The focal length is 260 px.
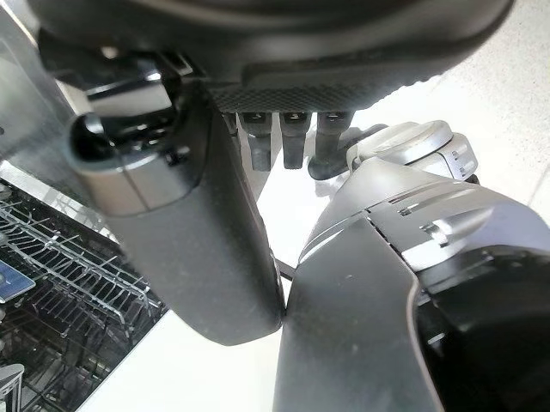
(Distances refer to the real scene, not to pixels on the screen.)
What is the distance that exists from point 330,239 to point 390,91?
0.192 feet

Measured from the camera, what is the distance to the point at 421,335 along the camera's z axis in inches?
2.51

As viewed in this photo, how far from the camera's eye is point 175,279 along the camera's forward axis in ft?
0.199

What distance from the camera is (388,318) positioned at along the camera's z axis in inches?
2.58

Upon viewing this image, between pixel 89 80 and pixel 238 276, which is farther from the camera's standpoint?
pixel 238 276

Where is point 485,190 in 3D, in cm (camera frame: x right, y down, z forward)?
(6.9, -0.8, 8.6)

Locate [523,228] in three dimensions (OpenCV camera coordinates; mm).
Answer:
(72, 4, 75)

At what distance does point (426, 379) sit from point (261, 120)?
4.34 inches

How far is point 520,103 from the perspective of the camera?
0.572m

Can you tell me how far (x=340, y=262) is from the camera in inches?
3.54

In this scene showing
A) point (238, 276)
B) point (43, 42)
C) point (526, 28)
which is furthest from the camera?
point (526, 28)

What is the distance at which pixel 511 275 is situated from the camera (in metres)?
0.063

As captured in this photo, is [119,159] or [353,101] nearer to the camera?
[119,159]

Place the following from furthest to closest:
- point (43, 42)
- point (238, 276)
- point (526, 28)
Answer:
point (526, 28) > point (238, 276) > point (43, 42)

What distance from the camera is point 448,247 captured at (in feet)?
0.258

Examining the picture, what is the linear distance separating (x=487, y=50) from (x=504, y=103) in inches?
4.85

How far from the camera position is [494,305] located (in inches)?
2.36

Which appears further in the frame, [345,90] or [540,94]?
[540,94]

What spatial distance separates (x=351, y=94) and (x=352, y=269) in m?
0.052

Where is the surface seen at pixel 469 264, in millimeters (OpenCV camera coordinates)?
(51, 13, 69)

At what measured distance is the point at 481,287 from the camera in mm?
65
